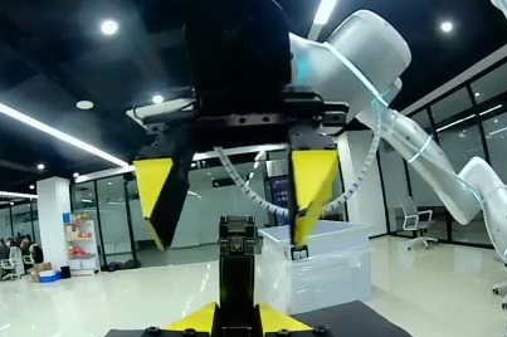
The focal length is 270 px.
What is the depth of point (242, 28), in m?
0.141
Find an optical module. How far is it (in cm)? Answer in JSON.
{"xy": [238, 258], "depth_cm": 9.9}
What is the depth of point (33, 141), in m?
3.446
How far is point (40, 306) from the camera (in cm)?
285.3
